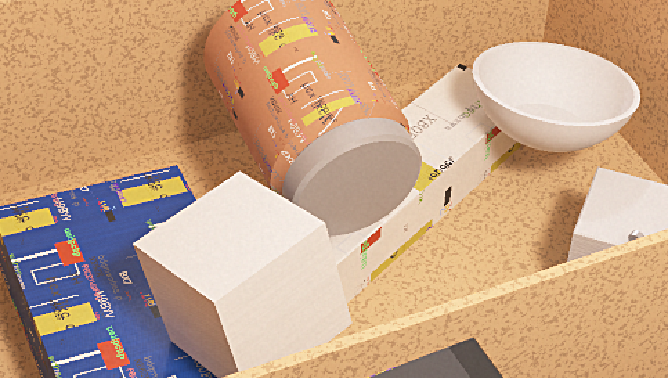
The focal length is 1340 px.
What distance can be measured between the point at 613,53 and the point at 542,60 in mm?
47

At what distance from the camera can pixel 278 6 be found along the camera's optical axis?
642 mm

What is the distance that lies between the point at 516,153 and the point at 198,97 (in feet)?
0.584

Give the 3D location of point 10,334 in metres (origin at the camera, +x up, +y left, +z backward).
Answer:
(-0.070, 0.155, -0.641)

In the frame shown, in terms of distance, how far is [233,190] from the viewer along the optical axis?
0.567 meters

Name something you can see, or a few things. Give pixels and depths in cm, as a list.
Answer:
- cube (244, 277): 52.2 cm
- jar (311, 107): 60.4 cm
- bowl (553, 94): 72.1 cm

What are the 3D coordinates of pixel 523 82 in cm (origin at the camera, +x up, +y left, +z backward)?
(5.7, -10.2, -72.1)

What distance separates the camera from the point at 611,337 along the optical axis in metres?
0.564

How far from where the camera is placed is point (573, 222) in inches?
27.78

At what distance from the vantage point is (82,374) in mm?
569

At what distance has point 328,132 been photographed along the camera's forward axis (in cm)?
59.8

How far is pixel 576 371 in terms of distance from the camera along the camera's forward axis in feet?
1.870

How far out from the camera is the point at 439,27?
0.767 m
